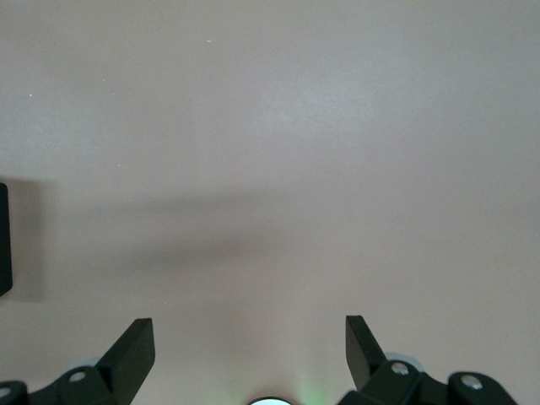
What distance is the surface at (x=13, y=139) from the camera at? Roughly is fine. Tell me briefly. In camera coordinates, the surface at (x=13, y=139) has a depth of 61 cm.
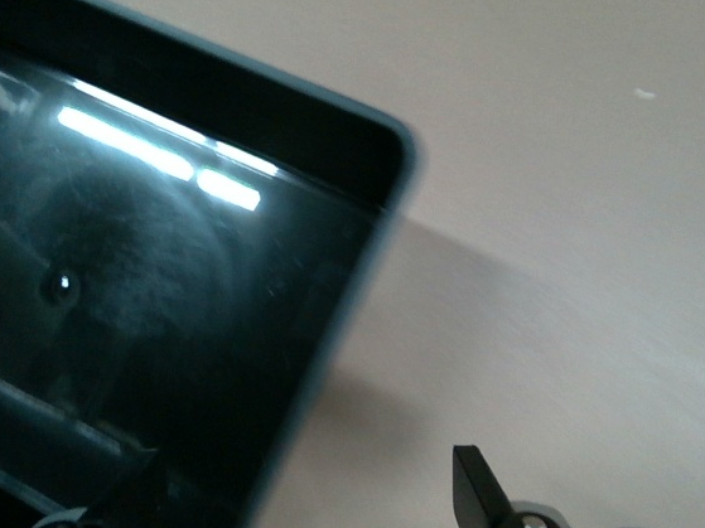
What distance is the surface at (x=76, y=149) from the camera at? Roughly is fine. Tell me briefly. In camera coordinates, the surface at (x=76, y=149) has a depth of 26 cm.
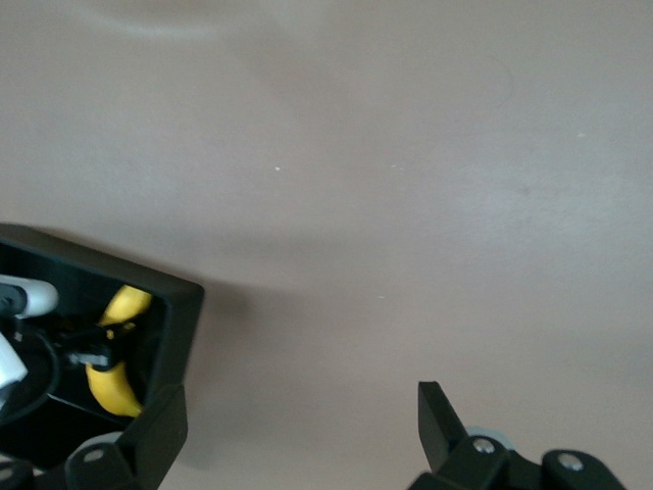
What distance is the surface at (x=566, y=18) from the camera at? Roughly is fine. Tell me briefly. In camera coordinates, the surface at (x=566, y=18) has a depth of 42 cm.
